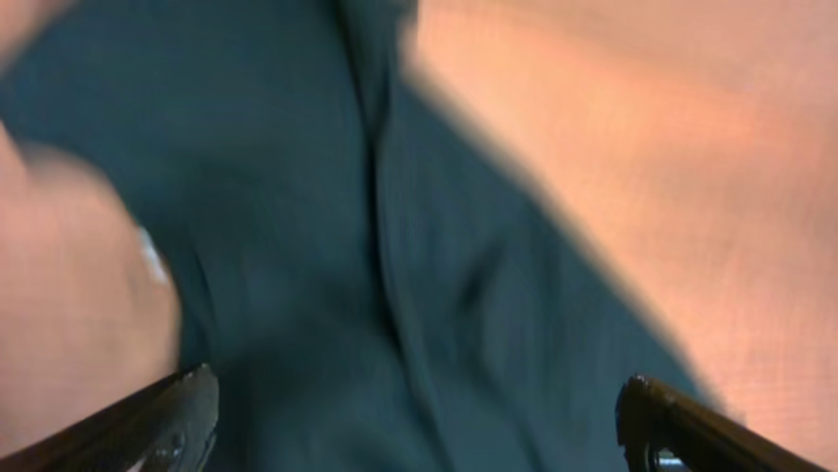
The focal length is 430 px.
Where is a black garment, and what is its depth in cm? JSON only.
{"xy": [420, 341], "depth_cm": 30.0}
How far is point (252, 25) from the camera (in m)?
0.29
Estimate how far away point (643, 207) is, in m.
0.38
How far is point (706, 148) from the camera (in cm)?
41.7
